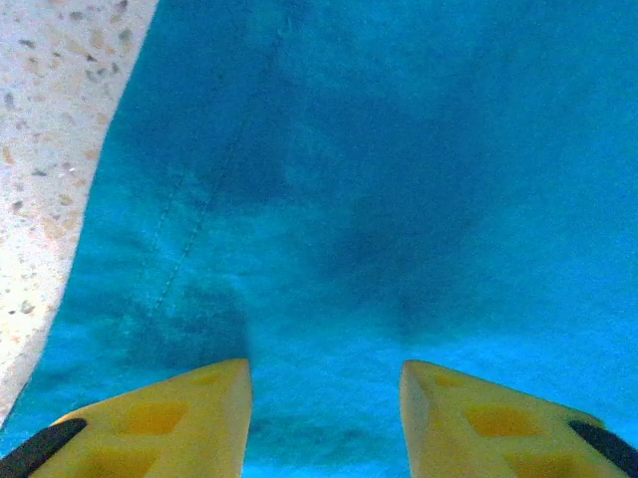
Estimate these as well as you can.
what depth is point column 587, row 358 at
Answer in centimeters. No need to be exact. Say it as you would aloud. Answer: Eleven centimetres.
what depth is point column 369, row 363 at
Answer in centimeters. No need to be exact. Say it as you would aloud. Answer: Ten centimetres.
what depth is point column 514, row 287 at
Answer in centimeters. No need to be exact. Say it as you would aloud. Answer: Ten centimetres.
what depth is point column 607, row 29 at
Answer in centimeters. No need to be exact. Say it as you would aloud. Answer: Seven centimetres.
what depth is point column 86, row 166 at
Answer in centimeters. No need to be exact. Say it as you would aloud. Answer: Eight centimetres.
